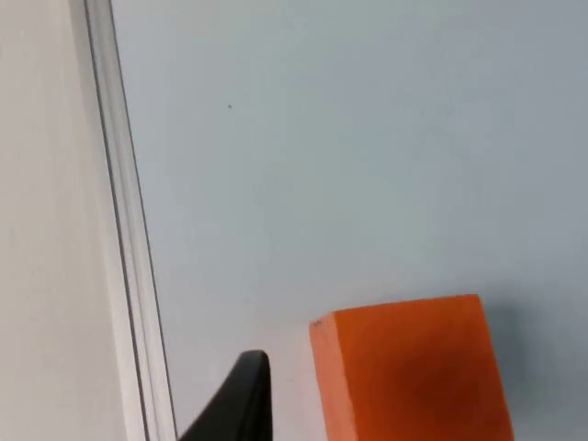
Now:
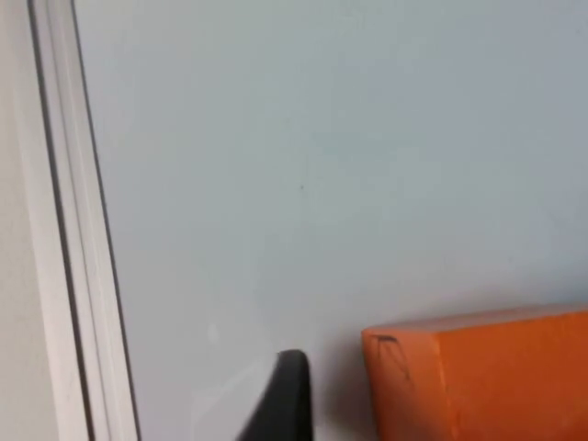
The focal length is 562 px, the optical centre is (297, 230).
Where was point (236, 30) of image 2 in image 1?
[227, 128]
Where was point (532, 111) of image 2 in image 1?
[423, 177]
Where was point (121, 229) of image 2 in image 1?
[152, 257]
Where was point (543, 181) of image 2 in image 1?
[430, 224]
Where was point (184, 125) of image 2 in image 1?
[193, 190]
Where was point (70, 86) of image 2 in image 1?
[119, 166]
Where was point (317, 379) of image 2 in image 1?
[279, 353]
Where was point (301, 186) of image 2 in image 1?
[269, 228]
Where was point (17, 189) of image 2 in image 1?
[85, 232]
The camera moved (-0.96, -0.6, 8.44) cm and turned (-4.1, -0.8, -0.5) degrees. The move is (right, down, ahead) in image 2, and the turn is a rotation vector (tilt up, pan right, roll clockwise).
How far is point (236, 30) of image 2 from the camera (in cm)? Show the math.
Match in image 1: (227, 128)
Lens distortion: small
Without the rotation = (227, 128) rotated by (4.1, 0.8, 0.5) degrees = (235, 85)
Parallax in y = 85 - 30 = 55 px
Pixels from centre = 85 - 230 = -145 px
Depth = (focal length * move down - pixels from centre * move ahead) / parallax = (562 * (-0.6) - (-145) * 8.44) / 55 = (-337.2 - (-1223.8)) / 55 = 886.6 / 55 = 16.1 cm
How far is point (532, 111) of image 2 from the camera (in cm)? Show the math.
Match in image 1: (423, 177)
Lens distortion: small
Without the rotation = (423, 177) rotated by (4.1, 0.8, 0.5) degrees = (433, 137)
Parallax in x = 433 - 532 = -99 px
Pixels from centre = 433 - 297 = 136 px
Depth = (focal length * move right - pixels from centre * move ahead) / parallax = (562 * (-0.96) - 136 * 8.44) / (-99) = (-539.52 - 1147.84) / (-99) = -1687.36 / (-99) = 17.0 cm
